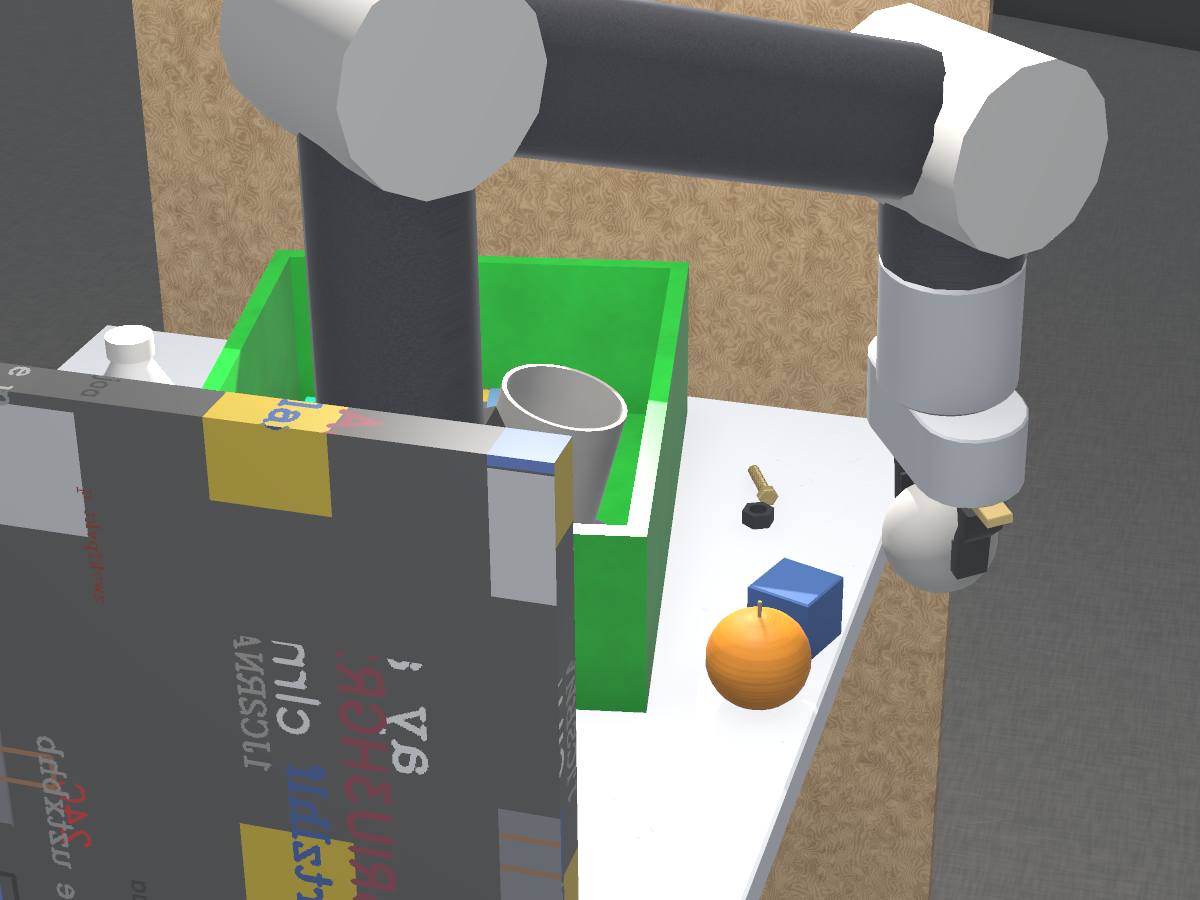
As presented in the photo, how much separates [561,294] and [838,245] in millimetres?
241

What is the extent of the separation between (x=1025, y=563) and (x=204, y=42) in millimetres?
1283

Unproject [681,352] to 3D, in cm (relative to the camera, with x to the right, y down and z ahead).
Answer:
(5.6, -6.8, 168.7)

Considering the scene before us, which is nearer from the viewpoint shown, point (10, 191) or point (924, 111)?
point (924, 111)

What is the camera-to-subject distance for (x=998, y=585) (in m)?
2.781

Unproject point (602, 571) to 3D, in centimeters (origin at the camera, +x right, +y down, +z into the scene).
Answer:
(0.1, 7.0, 140.4)

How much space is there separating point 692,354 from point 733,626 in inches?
21.35

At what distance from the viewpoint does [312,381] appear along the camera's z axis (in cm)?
180.2

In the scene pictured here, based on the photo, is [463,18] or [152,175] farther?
[152,175]

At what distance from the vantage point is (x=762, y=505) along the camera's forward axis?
1650mm

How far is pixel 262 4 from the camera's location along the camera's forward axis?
3.292 ft

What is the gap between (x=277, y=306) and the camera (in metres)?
1.723

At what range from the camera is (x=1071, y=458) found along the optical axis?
305.5cm

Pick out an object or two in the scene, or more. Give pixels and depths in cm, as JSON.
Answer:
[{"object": "nut", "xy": [758, 515], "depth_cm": 163.7}]

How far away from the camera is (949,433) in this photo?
4.067 feet

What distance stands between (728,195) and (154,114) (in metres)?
0.481

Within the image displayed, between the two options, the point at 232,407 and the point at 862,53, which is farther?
the point at 862,53

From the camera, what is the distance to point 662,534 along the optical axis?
1542mm
